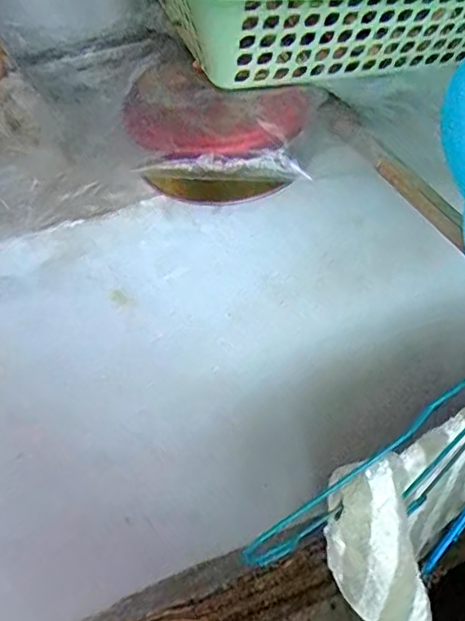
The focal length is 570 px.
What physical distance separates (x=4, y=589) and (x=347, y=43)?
628 millimetres

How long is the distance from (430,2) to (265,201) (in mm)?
191

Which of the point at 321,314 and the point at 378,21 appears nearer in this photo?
the point at 378,21

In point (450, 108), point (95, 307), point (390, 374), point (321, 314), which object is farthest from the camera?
point (390, 374)

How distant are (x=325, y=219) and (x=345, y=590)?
35.2 centimetres

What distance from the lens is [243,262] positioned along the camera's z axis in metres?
0.52

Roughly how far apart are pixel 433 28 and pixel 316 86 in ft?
0.29

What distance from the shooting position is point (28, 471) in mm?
603

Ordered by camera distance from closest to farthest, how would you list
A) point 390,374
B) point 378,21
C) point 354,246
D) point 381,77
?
point 378,21 < point 381,77 < point 354,246 < point 390,374

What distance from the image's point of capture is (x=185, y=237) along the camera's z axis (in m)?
0.46

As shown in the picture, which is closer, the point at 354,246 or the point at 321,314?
the point at 354,246

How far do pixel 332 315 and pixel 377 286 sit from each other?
0.191ft

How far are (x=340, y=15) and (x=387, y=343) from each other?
41.6cm

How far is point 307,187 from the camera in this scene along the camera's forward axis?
1.542 ft

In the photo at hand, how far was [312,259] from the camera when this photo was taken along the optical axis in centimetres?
55.6

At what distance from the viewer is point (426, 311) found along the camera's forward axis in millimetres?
643

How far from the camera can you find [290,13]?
1.090 ft

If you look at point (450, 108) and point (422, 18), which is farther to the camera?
point (422, 18)

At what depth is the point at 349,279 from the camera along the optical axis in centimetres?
59.4

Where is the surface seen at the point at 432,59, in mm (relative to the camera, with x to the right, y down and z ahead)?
(145, -183, 395)

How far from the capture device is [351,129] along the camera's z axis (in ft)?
1.41

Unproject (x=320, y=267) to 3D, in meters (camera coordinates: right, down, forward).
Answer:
(0.088, -0.043, 0.568)

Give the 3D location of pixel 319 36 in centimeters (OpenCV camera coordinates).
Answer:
(5.5, -17.3, 34.9)
